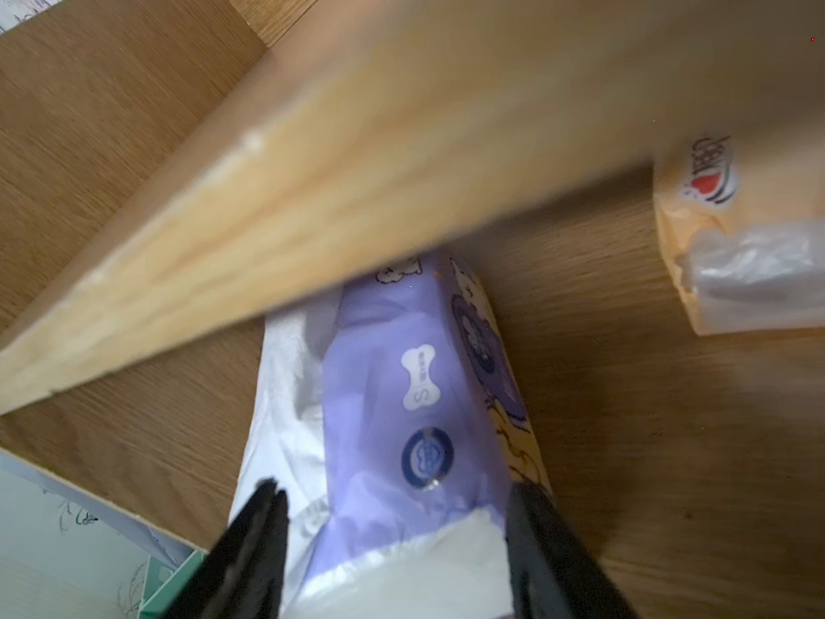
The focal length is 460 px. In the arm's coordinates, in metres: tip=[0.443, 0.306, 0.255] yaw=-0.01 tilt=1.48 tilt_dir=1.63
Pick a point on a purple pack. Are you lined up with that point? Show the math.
Purple pack: pixel (409, 425)
Going straight down, the gripper lands at: (455, 553)
Error right in the image ≈ -0.006 m
Error up in the image ≈ 0.032 m
Image right, in the arm's axes = (cos(yaw), sin(yaw)) = (cos(-0.01), sin(-0.01)) = (1.000, -0.010)
Image up, in the arm's axes = (-sin(yaw), cos(yaw)) = (0.010, 1.000)
Move = error right · image right + error up · image up = -0.006 · (1.000, -0.010) + 0.032 · (0.010, 1.000) = (-0.006, 0.032) m
New position = tip + move = (0.443, 0.306) + (-0.006, 0.032) = (0.437, 0.338) m
Length of the move = √((-0.006)² + 0.032²) = 0.033 m
Lined up (within 0.02 m)? 0.033 ≥ 0.02, so no
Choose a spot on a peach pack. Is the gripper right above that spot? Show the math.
Peach pack: pixel (789, 235)
Going straight down, the gripper lands at: (455, 553)
Error right in the image ≈ 0.101 m
Error up in the image ≈ 0.049 m
Image right, in the arm's axes = (cos(yaw), sin(yaw)) = (cos(-0.01), sin(-0.01)) = (1.000, -0.010)
Image up, in the arm's axes = (-sin(yaw), cos(yaw)) = (0.010, 1.000)
Move = error right · image right + error up · image up = 0.101 · (1.000, -0.010) + 0.049 · (0.010, 1.000) = (0.101, 0.048) m
New position = tip + move = (0.443, 0.306) + (0.101, 0.048) = (0.544, 0.354) m
Length of the move = √(0.101² + 0.048²) = 0.112 m
Lined up (within 0.02 m)? 0.112 ≥ 0.02, so no
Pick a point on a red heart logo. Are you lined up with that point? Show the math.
Red heart logo: pixel (708, 184)
Going straight down, the gripper lands at: (455, 553)
Error right in the image ≈ 0.094 m
Error up in the image ≈ 0.068 m
Image right, in the arm's axes = (cos(yaw), sin(yaw)) = (cos(-0.01), sin(-0.01)) = (1.000, -0.010)
Image up, in the arm's axes = (-sin(yaw), cos(yaw)) = (0.010, 1.000)
Move = error right · image right + error up · image up = 0.094 · (1.000, -0.010) + 0.068 · (0.010, 1.000) = (0.095, 0.067) m
New position = tip + move = (0.443, 0.306) + (0.095, 0.067) = (0.538, 0.373) m
Length of the move = √(0.095² + 0.067²) = 0.116 m
Lined up (within 0.02 m)? 0.116 ≥ 0.02, so no
